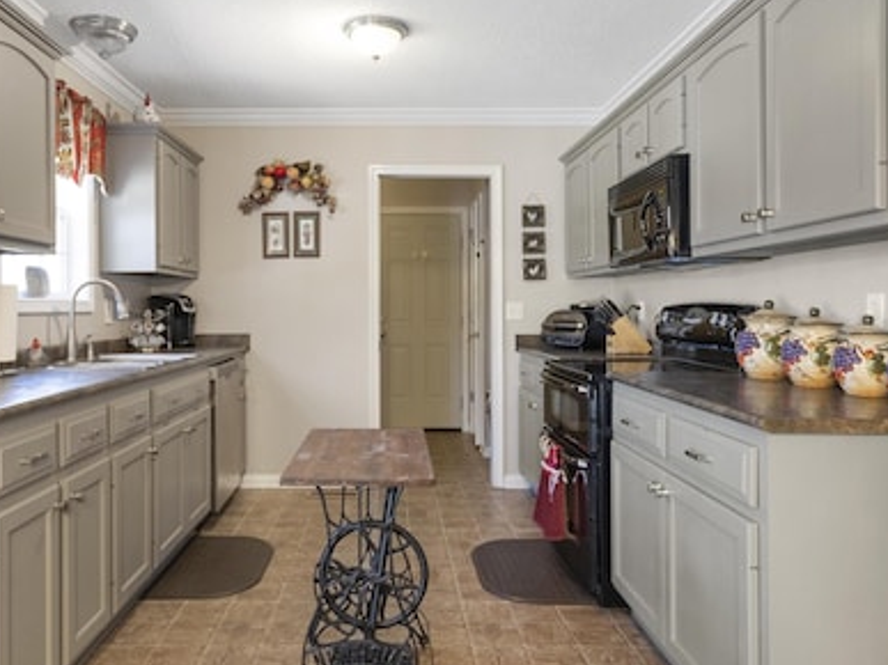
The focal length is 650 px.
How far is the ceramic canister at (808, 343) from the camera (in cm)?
206.0
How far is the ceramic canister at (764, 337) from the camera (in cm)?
229.5
